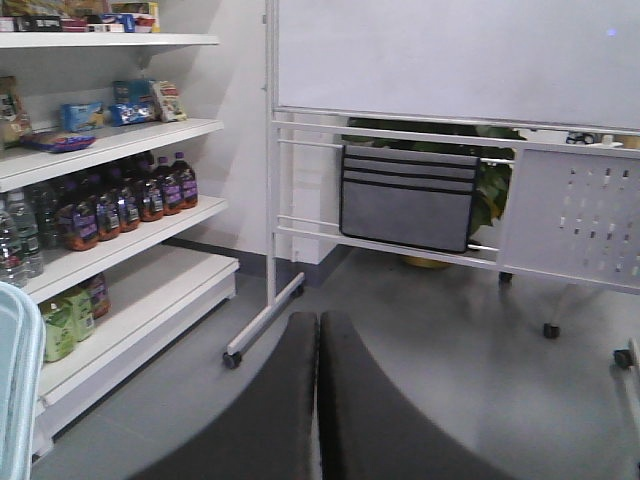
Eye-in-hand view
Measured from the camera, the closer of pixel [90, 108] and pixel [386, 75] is pixel [386, 75].
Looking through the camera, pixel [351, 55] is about 1.40 m away.
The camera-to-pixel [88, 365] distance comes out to 1.36 m.
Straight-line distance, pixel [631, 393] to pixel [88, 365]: 1.59 m.
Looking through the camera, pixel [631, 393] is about 1.52 m away.
